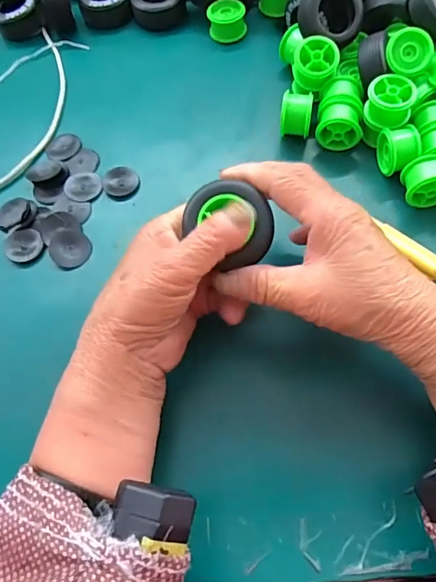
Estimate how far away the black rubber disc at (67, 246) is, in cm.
33.3
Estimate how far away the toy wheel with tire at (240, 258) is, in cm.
25.6
